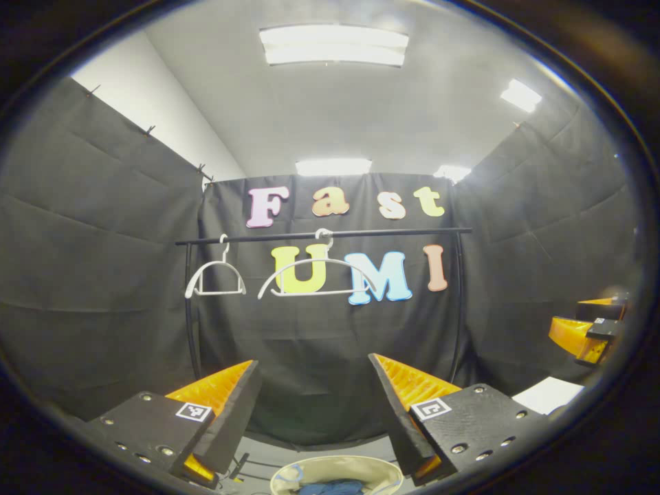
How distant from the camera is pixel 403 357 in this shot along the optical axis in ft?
3.131

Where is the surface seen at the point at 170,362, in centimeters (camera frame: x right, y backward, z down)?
(-82.5, -78.3, 70.5)

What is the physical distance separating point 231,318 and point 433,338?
1.106m

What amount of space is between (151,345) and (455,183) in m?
2.255

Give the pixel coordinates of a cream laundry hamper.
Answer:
(379,469)

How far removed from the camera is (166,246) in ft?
3.299

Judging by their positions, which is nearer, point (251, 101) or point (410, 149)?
point (251, 101)

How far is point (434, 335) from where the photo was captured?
3.290ft

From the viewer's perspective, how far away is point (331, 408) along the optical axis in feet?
2.764

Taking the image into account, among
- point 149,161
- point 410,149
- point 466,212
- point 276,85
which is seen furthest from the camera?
point 410,149

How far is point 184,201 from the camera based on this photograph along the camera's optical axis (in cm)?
122.4

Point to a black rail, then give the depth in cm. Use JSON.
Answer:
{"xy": [388, 232], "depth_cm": 64.2}

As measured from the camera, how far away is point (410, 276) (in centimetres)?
110.7

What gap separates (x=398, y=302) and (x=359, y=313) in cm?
20.9

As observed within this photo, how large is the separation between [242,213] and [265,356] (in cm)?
103.0

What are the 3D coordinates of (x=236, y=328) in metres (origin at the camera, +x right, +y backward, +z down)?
(-0.489, -1.026, 0.499)

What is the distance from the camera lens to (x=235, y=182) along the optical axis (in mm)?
1475

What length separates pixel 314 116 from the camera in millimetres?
2218
